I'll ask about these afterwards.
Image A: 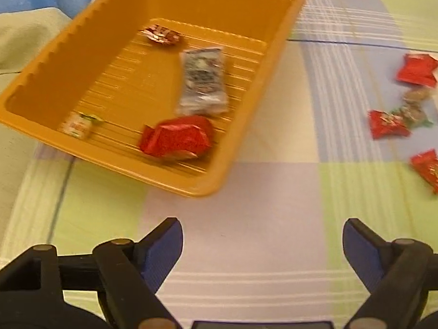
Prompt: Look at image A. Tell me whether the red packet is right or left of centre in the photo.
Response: right

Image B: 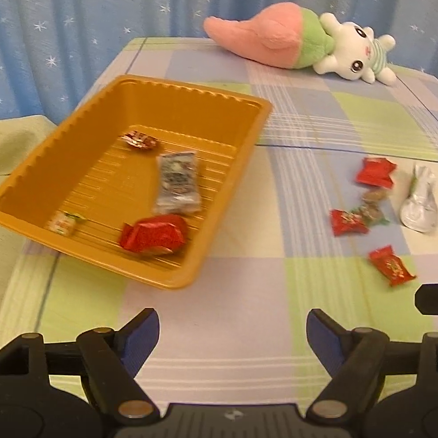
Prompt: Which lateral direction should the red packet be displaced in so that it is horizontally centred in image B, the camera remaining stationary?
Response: left

